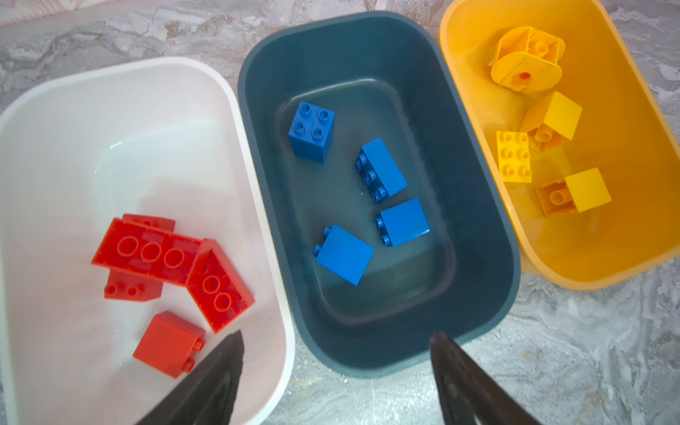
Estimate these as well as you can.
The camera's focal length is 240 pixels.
Hooking the yellow tub at [591, 248] and towing it leftward across the picture would take it which way, away from the centre or toward the centre? Answer: toward the centre
When adding a border on one side to centre the yellow tub at [591, 248], which side is left without a border, right or left? Answer: left
